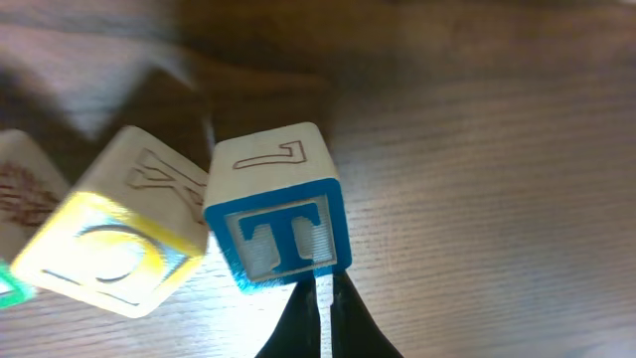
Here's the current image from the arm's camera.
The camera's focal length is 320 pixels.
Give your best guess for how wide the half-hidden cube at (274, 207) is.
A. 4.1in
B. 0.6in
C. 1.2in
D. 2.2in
C
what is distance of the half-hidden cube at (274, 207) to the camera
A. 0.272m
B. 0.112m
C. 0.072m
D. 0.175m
C
